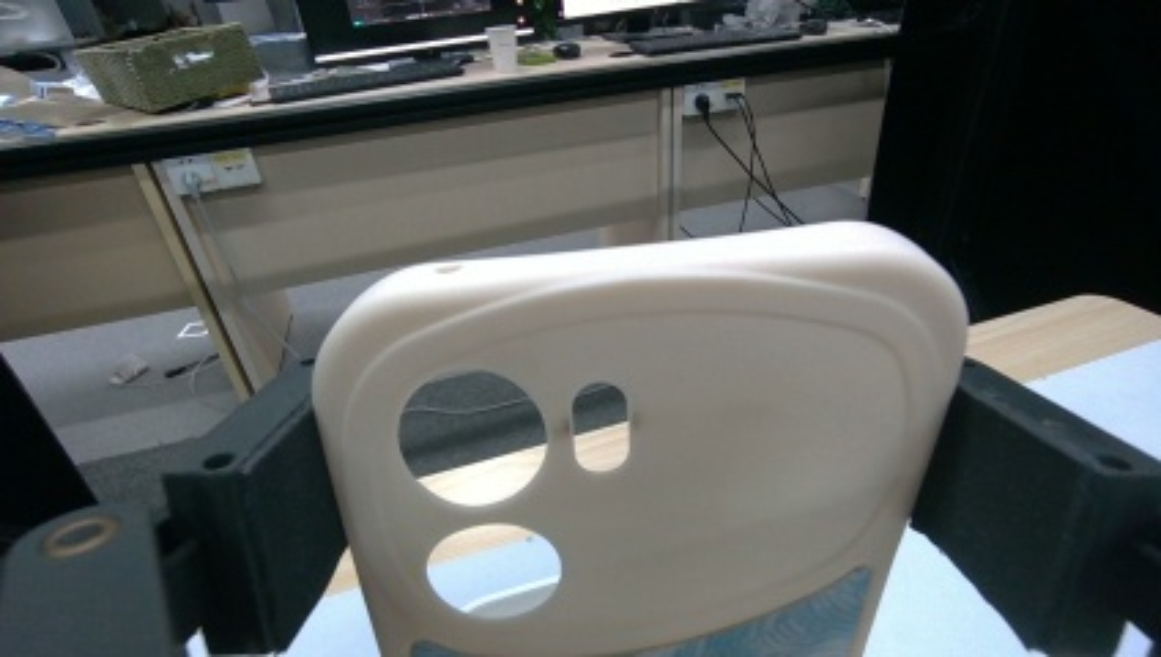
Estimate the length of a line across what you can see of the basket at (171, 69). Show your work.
True size ≈ 37.6 cm
Edges: (96, 85), (252, 54)
Size in pixels = √((252 - 96)² + (85 - 54)²) = 159 px
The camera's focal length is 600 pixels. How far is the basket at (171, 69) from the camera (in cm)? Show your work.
Depth = focal length × true size / size in pixels = 600 × 37.6 / 159 = 141.9 cm
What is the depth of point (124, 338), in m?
2.114
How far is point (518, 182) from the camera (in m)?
1.573
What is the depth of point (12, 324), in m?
1.415
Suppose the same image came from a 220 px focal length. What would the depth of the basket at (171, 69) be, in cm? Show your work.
Depth = focal length × true size / size in pixels = 220 × 37.6 / 159 = 52.0 cm
